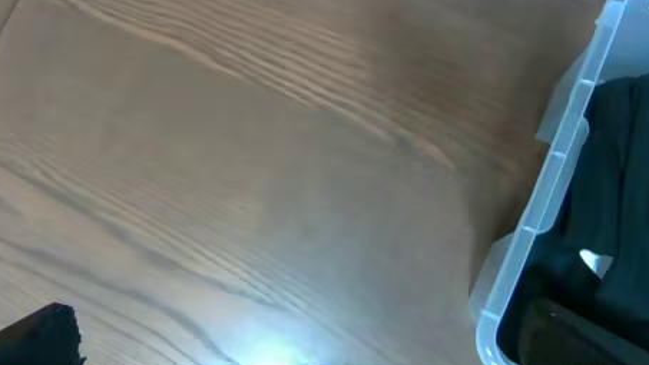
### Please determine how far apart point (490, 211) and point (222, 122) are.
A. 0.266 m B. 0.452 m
A

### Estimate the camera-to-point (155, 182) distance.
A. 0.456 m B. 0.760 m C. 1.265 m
A

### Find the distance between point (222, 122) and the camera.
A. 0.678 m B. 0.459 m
B

